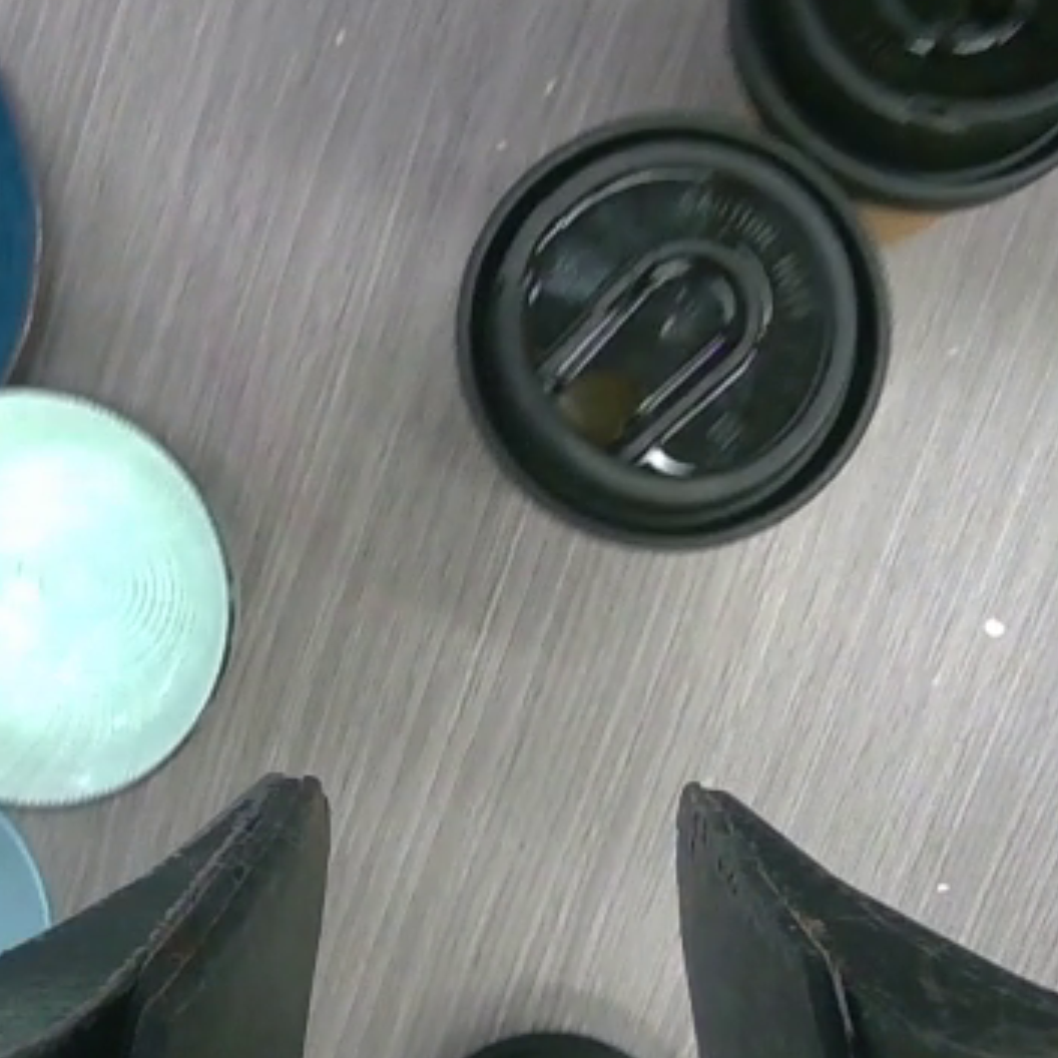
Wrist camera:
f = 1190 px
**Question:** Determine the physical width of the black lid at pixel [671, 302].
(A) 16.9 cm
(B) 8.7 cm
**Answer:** B

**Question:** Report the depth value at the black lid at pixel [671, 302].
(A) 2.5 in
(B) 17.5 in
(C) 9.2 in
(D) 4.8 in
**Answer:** C

